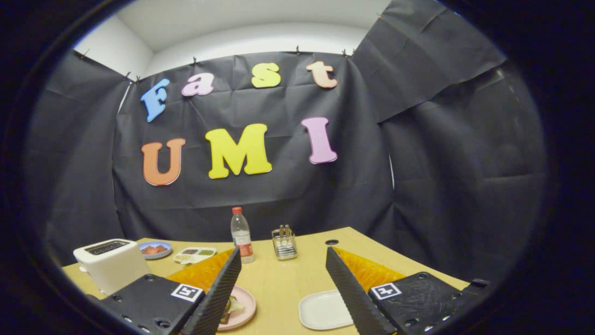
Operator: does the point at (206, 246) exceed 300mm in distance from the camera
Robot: Yes
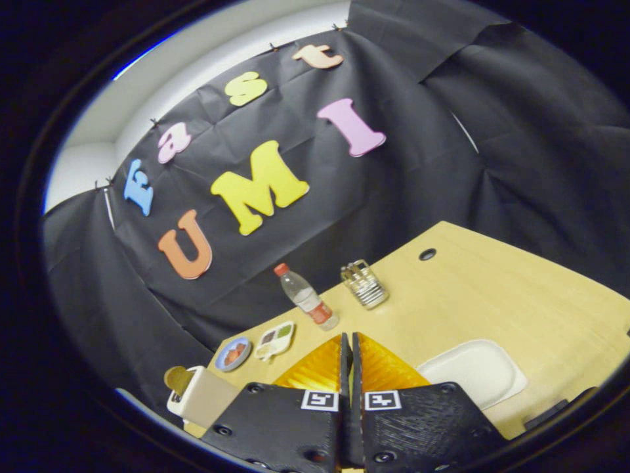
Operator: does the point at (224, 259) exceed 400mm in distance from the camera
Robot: Yes
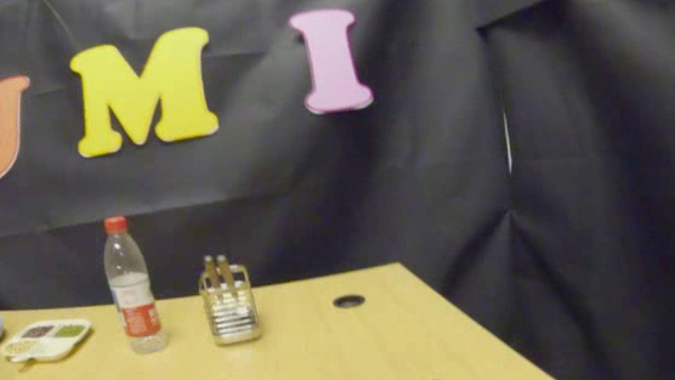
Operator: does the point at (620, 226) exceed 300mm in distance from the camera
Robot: Yes
